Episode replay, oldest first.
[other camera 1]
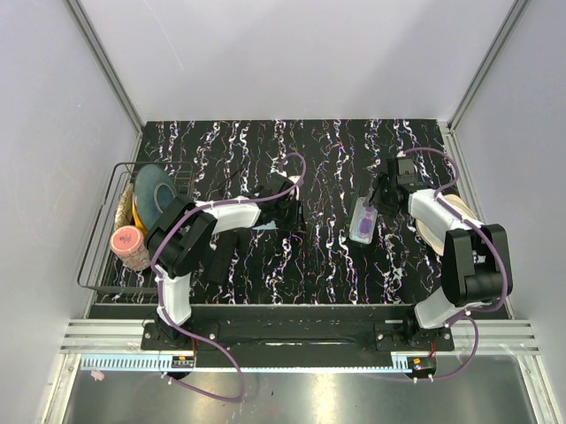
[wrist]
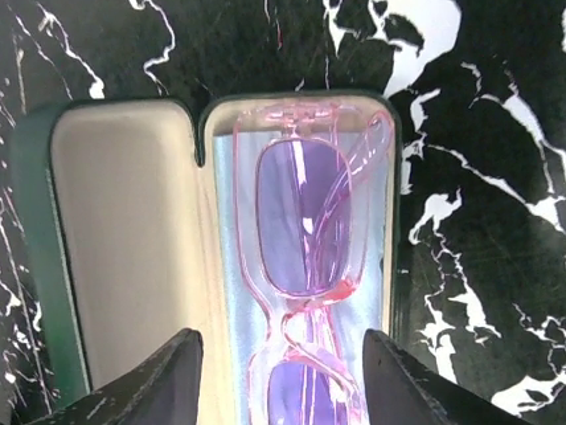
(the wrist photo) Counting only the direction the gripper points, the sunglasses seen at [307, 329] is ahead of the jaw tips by 3.3 cm.
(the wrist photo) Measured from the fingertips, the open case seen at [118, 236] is 5.9 cm away.
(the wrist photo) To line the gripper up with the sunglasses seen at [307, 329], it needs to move 0.9 cm right.
